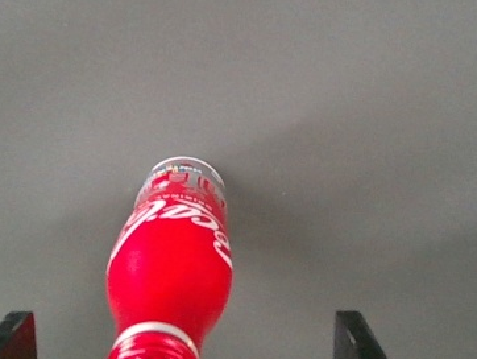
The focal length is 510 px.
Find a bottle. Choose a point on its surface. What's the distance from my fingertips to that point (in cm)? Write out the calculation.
Where the fingertips would meet: at (179, 320), depth: about 15.5 cm
Bottle: at (169, 284), depth: about 16.9 cm
Ahead = object depth - fingertip depth = 16.9 - 15.5 = 1.4 cm
Right of the fingertips: about -0.4 cm
Down from the fingertips: about -0.7 cm
Straight-line distance = sqrt(ahead^2 + right^2 + down^2) = sqrt(1.4^2 + (-0.4)^2 + (-0.7)^2) = 1.6 cm
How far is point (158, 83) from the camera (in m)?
0.305
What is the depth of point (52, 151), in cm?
31.1
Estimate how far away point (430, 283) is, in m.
0.338
